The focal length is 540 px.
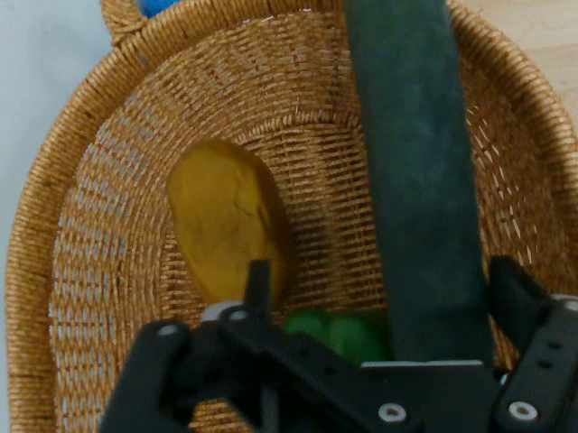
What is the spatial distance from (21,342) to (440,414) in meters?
0.22

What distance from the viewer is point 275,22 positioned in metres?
0.27

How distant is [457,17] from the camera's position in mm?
214

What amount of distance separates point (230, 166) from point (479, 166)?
0.11 metres

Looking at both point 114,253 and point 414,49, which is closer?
point 414,49

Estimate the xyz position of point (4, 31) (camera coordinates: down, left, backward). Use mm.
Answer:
(-137, 211, -407)

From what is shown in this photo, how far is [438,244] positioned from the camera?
16.2 cm

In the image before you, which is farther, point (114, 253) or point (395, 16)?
point (114, 253)

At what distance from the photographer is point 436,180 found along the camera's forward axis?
162mm

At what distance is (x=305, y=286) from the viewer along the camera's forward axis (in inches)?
11.11

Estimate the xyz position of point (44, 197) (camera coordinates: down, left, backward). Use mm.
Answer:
(-9, 122, -274)

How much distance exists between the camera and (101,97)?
278 mm

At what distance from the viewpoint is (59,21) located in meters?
0.39

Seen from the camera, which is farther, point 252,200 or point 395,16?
point 252,200

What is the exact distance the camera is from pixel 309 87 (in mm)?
292

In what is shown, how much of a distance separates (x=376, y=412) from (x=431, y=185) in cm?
8.3

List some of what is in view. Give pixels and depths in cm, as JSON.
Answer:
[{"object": "cucumber", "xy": [411, 180], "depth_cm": 16.3}]

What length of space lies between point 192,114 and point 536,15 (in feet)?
0.61
